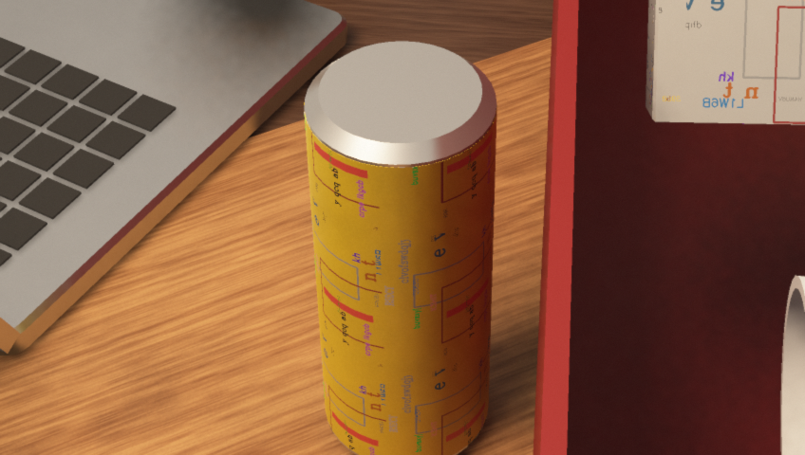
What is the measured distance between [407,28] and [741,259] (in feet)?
0.614

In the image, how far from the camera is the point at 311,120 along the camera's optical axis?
46.1cm

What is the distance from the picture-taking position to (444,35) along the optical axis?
2.324ft

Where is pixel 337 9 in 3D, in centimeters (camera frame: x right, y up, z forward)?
(-2.8, 9.3, 72.3)

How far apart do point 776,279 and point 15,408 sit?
0.865 ft

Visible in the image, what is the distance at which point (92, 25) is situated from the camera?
696 mm

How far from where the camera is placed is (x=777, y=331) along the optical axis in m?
0.576

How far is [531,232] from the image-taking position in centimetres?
61.8

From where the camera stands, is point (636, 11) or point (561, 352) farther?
point (636, 11)

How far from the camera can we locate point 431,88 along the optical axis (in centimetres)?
46.5

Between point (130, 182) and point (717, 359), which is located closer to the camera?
point (717, 359)

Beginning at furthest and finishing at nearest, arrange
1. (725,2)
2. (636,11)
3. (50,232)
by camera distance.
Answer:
1. (636,11)
2. (50,232)
3. (725,2)

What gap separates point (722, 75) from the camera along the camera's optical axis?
445 mm

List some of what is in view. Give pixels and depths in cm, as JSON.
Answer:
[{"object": "can", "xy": [403, 245], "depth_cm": 46.8}]

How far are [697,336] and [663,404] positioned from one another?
3.4cm

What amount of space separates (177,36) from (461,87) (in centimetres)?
25.1

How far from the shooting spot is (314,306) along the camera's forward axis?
1.943ft

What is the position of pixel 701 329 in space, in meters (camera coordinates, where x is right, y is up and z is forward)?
(0.101, -0.035, 0.577)
